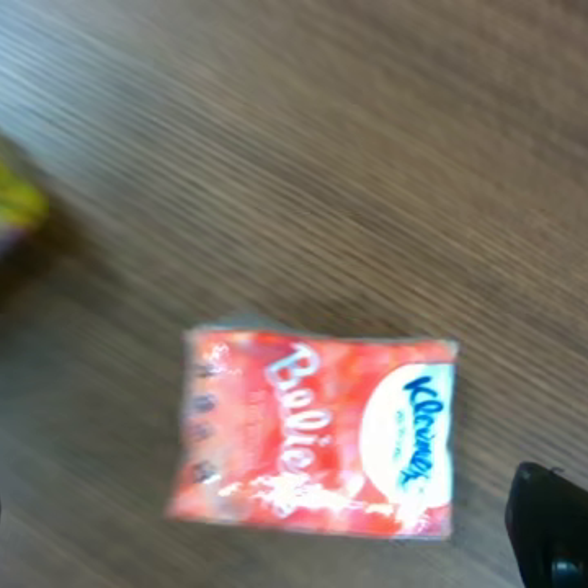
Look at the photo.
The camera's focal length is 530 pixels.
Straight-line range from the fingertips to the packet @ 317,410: 42 mm.
